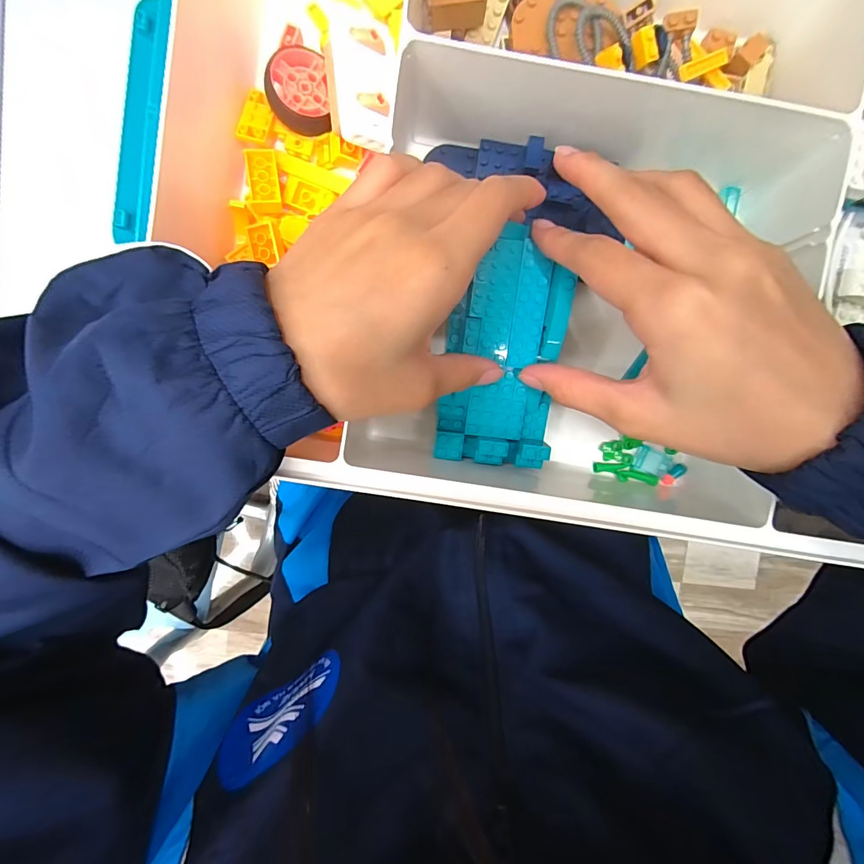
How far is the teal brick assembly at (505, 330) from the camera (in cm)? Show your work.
Endpoints: (525, 224), (486, 464)
Real size ≈ 13.0 cm
Size in the image = √((525 - 486)² + (464 - 224)²) = 243 px
Focal length ≈ 410 px
Distance = focal length × real size / size in the image = 410 × 13.0 / 243 = 21.9 cm
